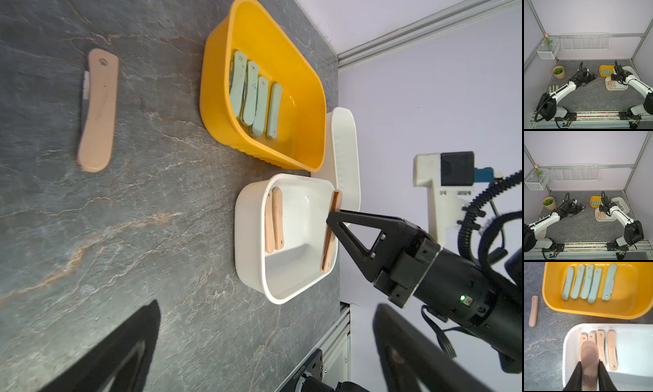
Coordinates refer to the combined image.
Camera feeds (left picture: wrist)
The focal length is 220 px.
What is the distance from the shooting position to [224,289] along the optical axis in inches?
11.92

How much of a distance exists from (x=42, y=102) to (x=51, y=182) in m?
0.06

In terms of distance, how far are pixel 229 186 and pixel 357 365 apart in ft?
2.37

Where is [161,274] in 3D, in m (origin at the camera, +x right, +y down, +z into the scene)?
(-0.106, 0.078, 0.235)

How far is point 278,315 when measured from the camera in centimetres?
40.1

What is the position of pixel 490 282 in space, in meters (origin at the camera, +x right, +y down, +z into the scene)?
(0.191, 0.067, 0.185)

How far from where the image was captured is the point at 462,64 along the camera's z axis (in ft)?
1.75

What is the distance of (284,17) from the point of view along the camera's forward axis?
1.413ft

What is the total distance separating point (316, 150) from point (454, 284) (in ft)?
0.89

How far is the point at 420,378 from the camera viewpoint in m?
0.07

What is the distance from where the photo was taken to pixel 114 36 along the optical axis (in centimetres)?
20.3

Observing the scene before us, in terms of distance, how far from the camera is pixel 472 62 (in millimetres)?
523

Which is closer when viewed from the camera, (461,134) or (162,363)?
(162,363)

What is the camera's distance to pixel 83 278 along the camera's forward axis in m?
0.18

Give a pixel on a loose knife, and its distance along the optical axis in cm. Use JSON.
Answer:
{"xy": [97, 112], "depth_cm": 18.5}

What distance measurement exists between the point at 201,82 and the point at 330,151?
10.86 inches

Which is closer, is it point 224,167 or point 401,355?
point 401,355
